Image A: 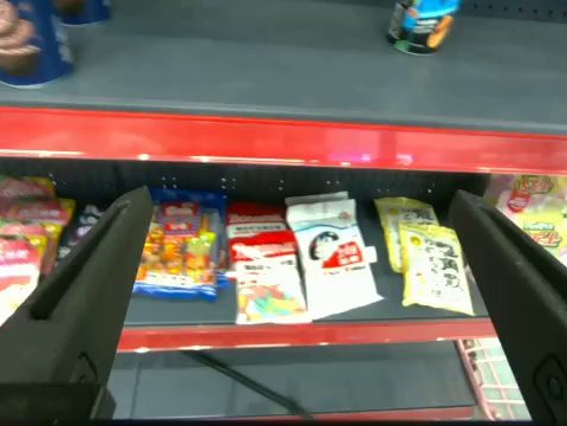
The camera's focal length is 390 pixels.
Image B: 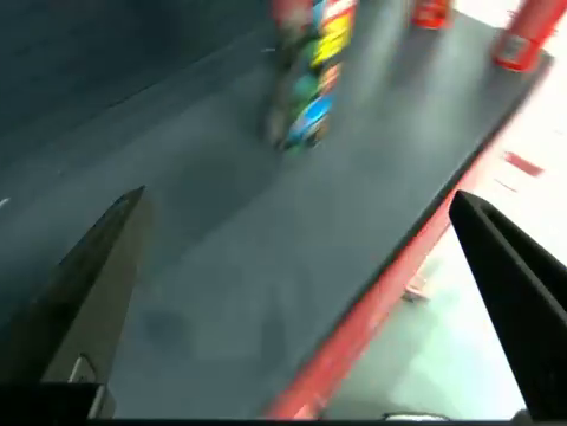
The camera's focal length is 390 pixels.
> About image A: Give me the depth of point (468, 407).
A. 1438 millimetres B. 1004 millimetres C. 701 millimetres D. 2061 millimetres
B
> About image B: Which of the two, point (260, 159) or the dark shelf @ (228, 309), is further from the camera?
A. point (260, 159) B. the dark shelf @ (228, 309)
A
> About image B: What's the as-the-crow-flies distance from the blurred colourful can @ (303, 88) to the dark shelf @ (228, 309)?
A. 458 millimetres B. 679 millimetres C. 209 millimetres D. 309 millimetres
C
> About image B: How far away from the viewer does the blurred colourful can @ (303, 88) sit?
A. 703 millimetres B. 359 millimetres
B
